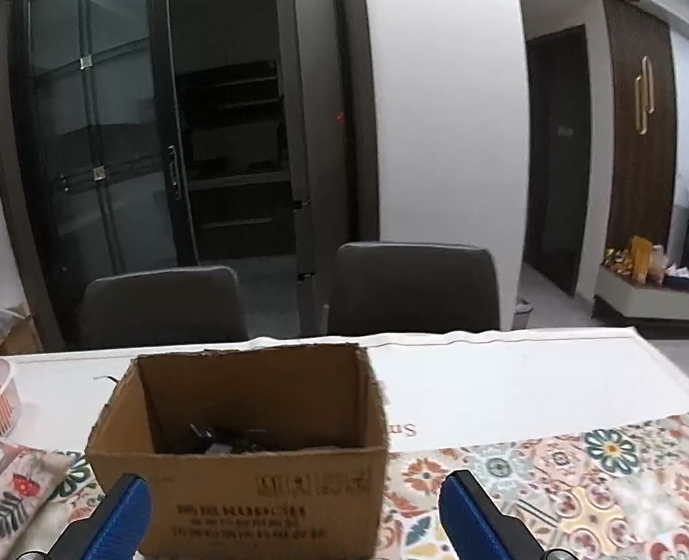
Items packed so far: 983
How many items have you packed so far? 983 items
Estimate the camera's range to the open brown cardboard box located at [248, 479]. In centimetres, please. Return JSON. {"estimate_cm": 25.1}
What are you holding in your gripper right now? I don't appear to be holding anything.
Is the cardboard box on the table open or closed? The cardboard box is open at the top.
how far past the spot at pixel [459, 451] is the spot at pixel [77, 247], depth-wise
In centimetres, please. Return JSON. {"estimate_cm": 107.1}
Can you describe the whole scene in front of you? A brown cardboard box with some dark items inside sits on a table that is partly white and partly covered with a colorful patterned cloth. Two dark chairs stand on the far side of the table. Behind them are dark-framed glass doors, a white wall and a doorway on the right.
